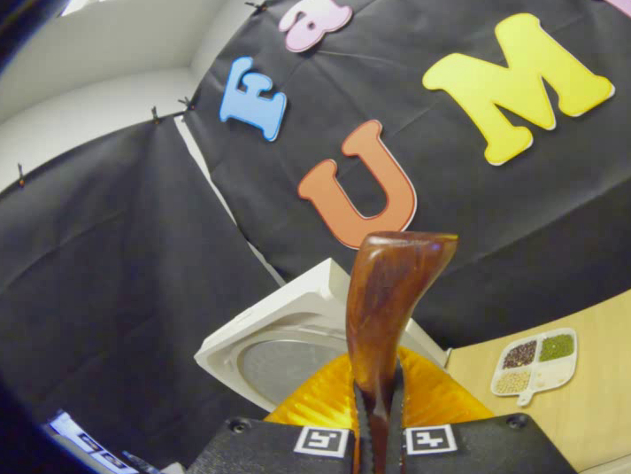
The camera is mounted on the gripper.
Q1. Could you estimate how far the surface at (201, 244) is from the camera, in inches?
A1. 37.0

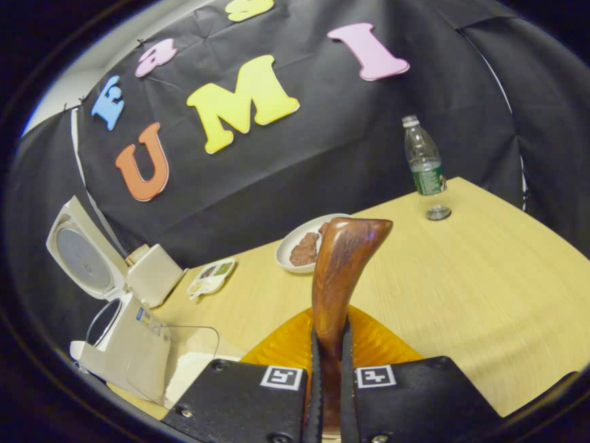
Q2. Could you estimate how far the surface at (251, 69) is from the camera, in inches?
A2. 21.4

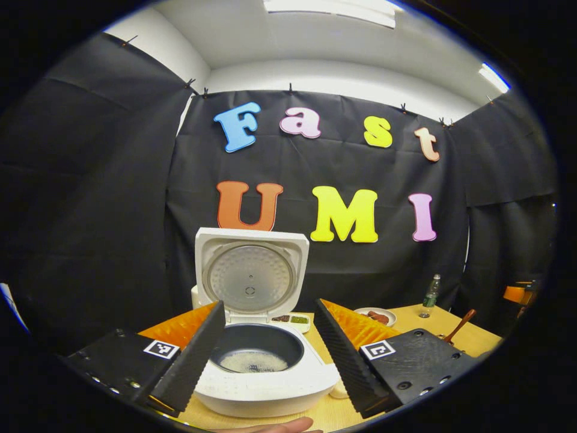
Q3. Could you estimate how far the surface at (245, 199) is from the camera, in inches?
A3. 32.7

